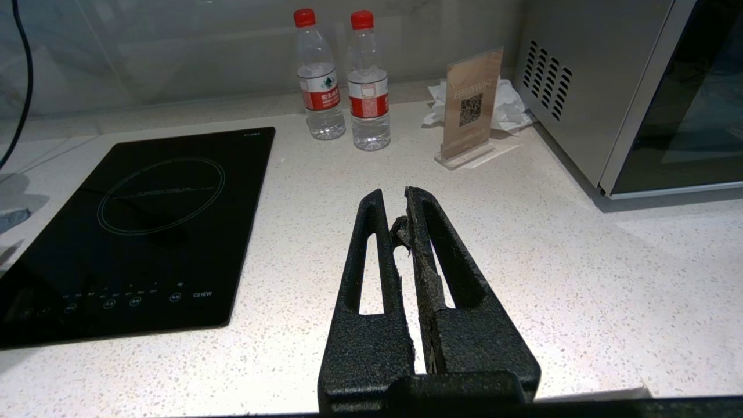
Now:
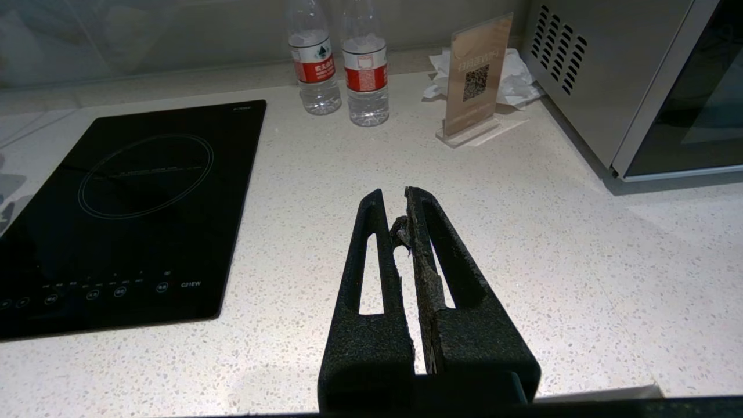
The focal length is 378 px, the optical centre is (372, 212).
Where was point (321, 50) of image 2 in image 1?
[328, 80]
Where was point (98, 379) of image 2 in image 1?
[113, 382]
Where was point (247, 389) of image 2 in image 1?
[254, 392]
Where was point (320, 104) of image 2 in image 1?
[326, 130]
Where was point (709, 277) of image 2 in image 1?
[694, 288]
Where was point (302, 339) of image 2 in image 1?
[308, 345]
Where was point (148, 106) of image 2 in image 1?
[164, 132]
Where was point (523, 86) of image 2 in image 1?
[516, 114]
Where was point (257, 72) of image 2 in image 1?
[267, 102]
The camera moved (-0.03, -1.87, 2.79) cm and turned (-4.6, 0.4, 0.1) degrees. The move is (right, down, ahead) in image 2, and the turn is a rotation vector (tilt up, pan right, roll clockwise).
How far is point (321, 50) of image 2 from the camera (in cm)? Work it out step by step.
Match in image 1: (328, 80)
Lens distortion: small
With the camera's turn undone = (328, 80) rotated by (4.6, -0.4, -0.1) degrees = (324, 45)
Disparity in y = 45 - 50 = -5 px, too small to triangulate
Depth by eye ≈ 56.4 cm
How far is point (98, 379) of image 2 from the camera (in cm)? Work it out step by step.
Match in image 1: (113, 382)
Lens distortion: small
With the camera's turn undone = (113, 382) rotated by (4.6, -0.4, -0.1) degrees = (118, 348)
Disparity in y = 348 - 379 = -31 px
Pixels from centre = 348 - 212 = 136 px
Depth = (focal length * move down - pixels from centre * move ahead) / disparity = (378 * (-1.87) - 136 * 2.79) / (-31) = (-706.86 - 379.44) / (-31) = -1086.3 / (-31) = 35.0 cm
